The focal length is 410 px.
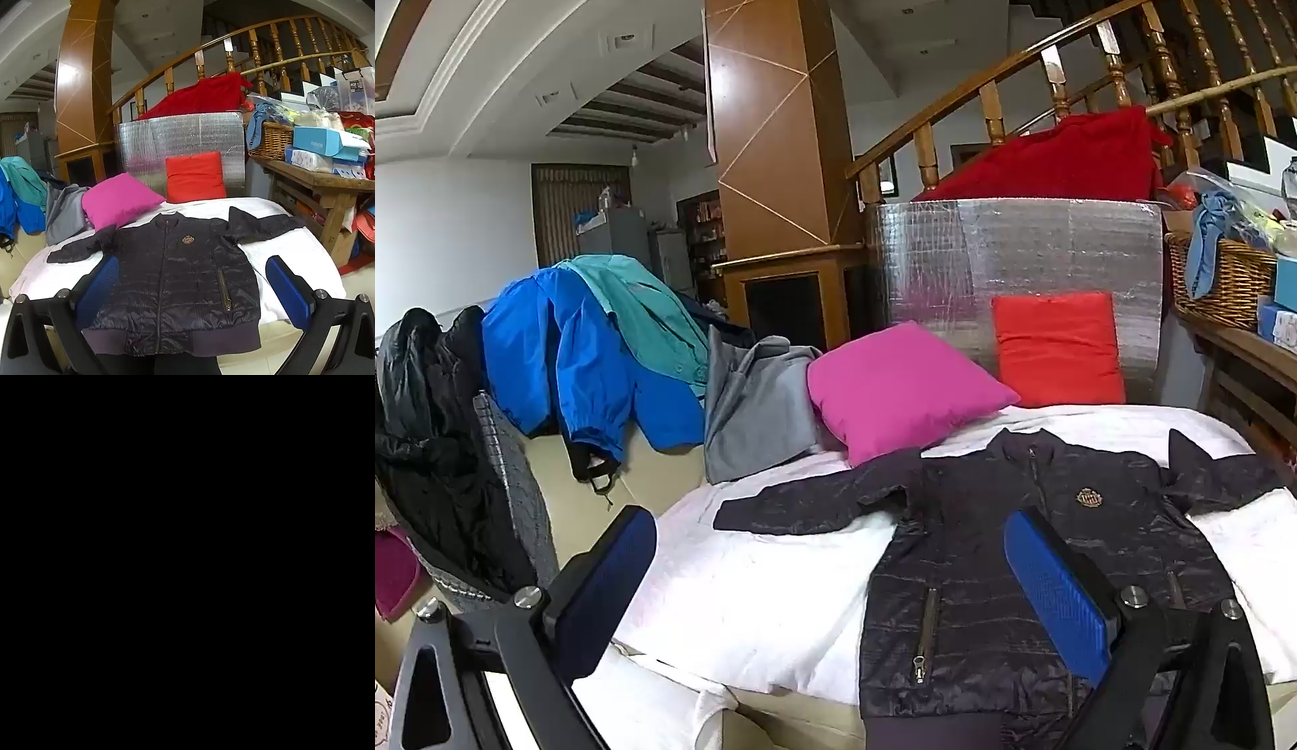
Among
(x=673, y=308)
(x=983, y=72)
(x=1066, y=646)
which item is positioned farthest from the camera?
(x=983, y=72)

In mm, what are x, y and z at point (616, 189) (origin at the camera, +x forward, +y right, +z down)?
(4418, -2835, -2453)

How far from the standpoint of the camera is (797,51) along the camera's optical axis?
102.0 centimetres

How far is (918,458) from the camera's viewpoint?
0.70 m

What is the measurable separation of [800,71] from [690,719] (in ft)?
5.11

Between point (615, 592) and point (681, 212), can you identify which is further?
point (681, 212)

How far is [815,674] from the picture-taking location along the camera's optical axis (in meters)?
0.39

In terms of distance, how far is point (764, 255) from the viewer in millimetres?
1247

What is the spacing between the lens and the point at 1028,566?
0.337 ft

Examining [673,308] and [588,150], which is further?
[588,150]

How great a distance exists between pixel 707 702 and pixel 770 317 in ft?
3.81

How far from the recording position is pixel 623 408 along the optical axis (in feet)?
2.16

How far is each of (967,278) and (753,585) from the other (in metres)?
1.13

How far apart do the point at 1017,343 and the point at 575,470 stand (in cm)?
118.2

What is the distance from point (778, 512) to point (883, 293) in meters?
0.93

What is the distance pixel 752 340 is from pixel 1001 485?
2.563 ft

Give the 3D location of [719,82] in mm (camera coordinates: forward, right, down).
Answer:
(1132, -400, -1033)

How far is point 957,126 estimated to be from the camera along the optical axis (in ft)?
12.95

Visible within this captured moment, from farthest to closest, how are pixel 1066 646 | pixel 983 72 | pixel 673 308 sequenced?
pixel 983 72 > pixel 673 308 > pixel 1066 646

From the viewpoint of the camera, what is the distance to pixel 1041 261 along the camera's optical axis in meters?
1.18

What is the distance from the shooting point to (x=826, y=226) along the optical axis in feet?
3.90

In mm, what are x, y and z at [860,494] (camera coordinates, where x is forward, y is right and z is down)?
(645, 41, 191)
